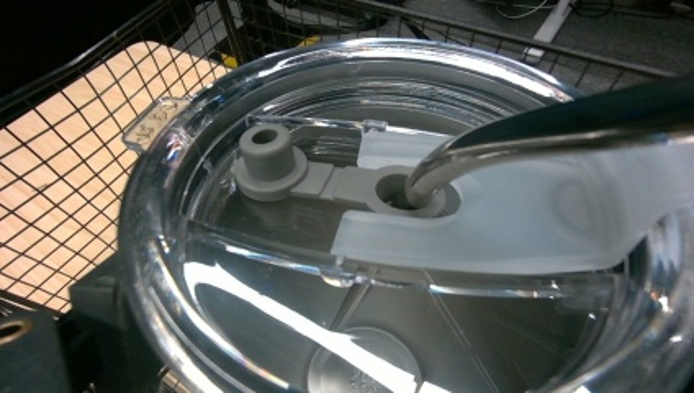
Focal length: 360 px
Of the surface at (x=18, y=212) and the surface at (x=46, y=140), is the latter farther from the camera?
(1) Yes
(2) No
1
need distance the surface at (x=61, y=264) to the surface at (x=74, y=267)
0.5 inches
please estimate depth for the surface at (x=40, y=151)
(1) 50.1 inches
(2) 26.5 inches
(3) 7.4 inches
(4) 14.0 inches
4
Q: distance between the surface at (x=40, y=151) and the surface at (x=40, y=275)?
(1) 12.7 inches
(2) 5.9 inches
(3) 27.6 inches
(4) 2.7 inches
2
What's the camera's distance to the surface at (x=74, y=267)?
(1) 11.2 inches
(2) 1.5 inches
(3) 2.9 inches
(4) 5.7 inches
1
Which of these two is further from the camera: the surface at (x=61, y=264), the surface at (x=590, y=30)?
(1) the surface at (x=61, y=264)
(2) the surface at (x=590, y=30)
2
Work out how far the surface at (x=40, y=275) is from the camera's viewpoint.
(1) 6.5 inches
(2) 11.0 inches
2
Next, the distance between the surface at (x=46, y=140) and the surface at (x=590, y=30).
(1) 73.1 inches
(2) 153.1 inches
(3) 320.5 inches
1
